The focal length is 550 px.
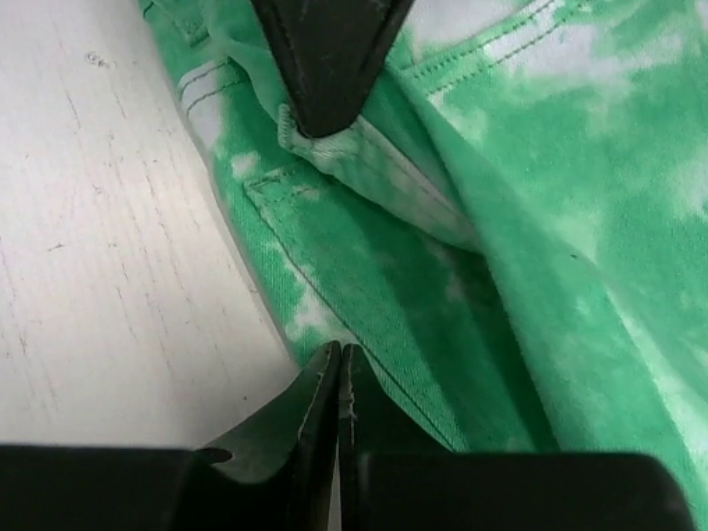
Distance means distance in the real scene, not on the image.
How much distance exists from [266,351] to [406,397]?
1.60 inches

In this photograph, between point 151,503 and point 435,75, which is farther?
point 435,75

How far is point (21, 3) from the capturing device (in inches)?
7.17

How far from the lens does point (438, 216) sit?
147 mm

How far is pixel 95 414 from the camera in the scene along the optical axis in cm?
14.1

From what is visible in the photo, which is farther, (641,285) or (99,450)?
(641,285)

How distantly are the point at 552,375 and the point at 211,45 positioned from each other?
13.9 cm

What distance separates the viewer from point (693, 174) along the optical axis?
0.520 ft

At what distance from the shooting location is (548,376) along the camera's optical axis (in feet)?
0.404

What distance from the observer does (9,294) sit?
149 millimetres

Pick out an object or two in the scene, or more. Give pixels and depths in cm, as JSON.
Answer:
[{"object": "trousers", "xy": [587, 206], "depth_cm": 15.5}]

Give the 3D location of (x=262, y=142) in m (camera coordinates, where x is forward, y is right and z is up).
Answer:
(0.166, -0.027, 0.036)

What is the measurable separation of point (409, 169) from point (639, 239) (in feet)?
0.231

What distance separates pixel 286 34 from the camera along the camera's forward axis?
0.117m

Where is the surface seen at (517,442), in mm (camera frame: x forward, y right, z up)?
(143, 44, -48)

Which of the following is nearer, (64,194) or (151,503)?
(151,503)

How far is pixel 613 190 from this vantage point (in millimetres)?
157

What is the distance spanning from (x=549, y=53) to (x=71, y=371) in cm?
15.7
